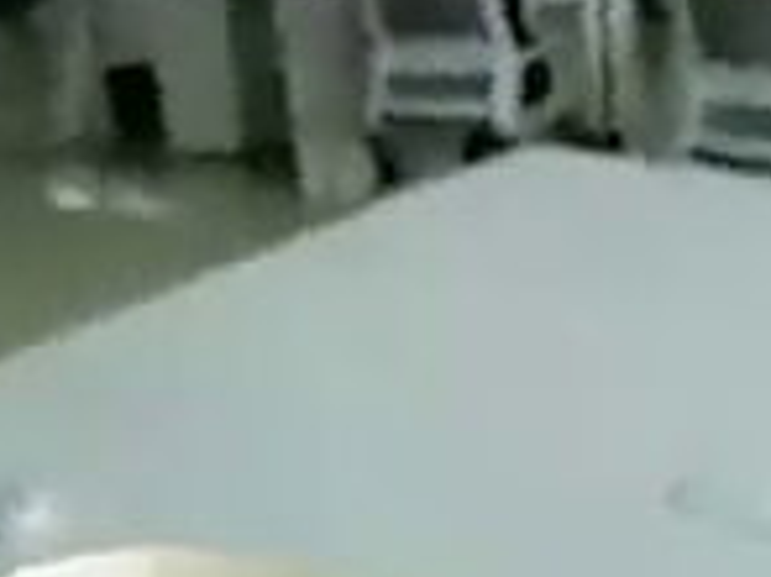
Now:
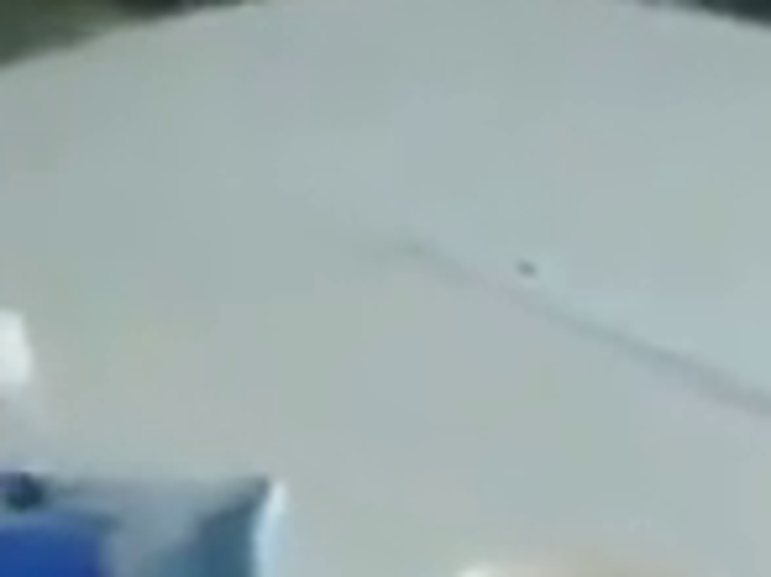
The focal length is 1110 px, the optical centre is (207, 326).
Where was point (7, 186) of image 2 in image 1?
[237, 457]
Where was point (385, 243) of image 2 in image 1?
[659, 497]
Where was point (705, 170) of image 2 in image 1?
out of view
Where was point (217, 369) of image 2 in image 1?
out of view
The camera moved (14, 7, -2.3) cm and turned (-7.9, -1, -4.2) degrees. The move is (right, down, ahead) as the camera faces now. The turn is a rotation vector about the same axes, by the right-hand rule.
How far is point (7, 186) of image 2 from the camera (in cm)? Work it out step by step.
Same point in image 1: (237, 457)
Lens distortion: small
Without the rotation = (237, 457) rotated by (7.9, 1, 4.2) degrees = (252, 306)
Shift in x = 252 - 7 = 245 px
Pixels from centre = 252 - 207 = 45 px
Depth = (focal length · move right - pixels from centre · move ahead) / shift = (1110 · 14 - 45 · (-2.3)) / 245 = (15540 - (-103.5)) / 245 = 15643.5 / 245 = 63.9 cm
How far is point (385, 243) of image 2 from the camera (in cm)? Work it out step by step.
Same point in image 1: (659, 497)
Lens distortion: too large to triangulate
Depth by eye ≈ 53.7 cm
